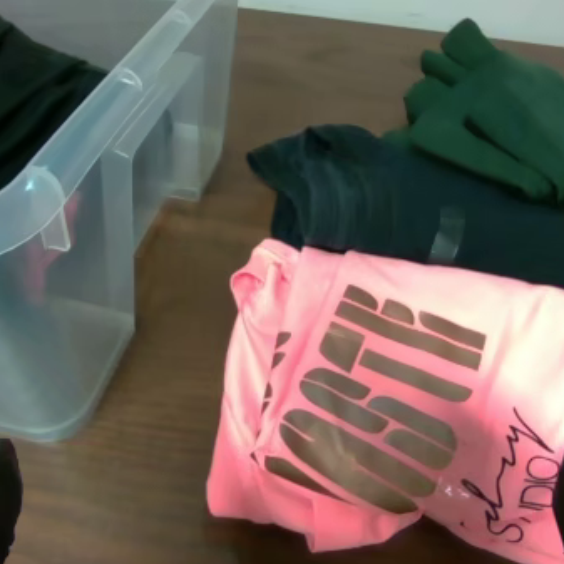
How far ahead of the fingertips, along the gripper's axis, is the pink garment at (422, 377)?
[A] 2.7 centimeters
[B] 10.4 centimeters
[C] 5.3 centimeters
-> B
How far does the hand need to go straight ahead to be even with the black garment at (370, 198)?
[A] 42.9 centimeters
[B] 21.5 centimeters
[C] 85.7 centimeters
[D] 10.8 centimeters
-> B
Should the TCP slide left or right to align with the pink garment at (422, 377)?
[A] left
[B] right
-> B
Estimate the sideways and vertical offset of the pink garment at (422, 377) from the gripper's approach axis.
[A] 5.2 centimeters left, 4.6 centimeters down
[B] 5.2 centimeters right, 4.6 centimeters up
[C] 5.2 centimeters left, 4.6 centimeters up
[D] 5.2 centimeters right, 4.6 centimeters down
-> D
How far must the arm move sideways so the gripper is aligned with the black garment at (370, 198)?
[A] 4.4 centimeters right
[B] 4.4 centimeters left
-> A
